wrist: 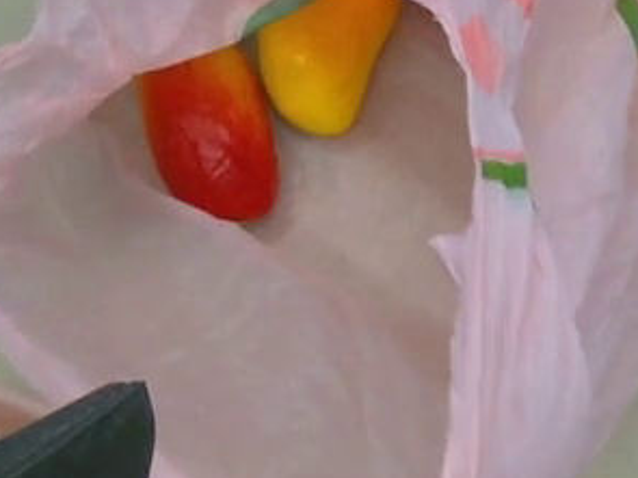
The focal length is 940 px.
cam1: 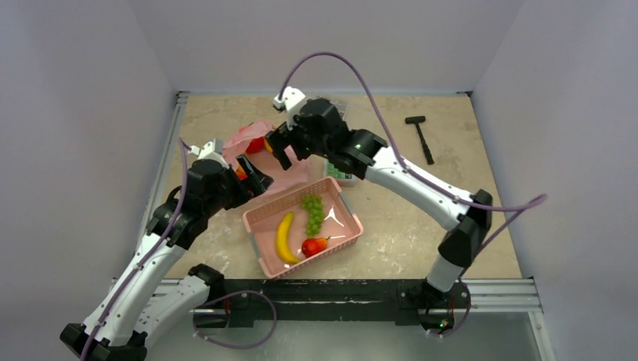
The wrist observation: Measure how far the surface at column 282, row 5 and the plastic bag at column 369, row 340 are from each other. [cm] 13.8 centimeters
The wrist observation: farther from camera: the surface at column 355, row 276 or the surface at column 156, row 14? the surface at column 355, row 276
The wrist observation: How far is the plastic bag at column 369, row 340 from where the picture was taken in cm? 36.9 centimeters
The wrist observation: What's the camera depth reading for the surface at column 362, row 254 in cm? 44.4 centimeters
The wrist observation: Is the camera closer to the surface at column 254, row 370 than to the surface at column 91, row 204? yes
